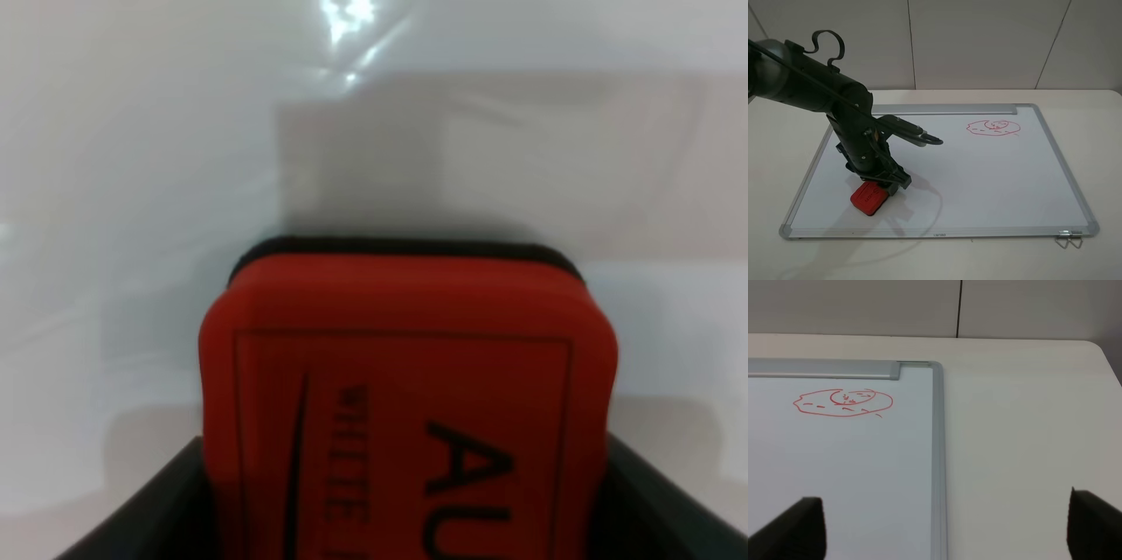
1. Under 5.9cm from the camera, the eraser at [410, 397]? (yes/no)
No
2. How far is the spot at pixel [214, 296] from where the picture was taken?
Maybe 10.7cm.
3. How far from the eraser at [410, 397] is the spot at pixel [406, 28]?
Close to 5.1cm.
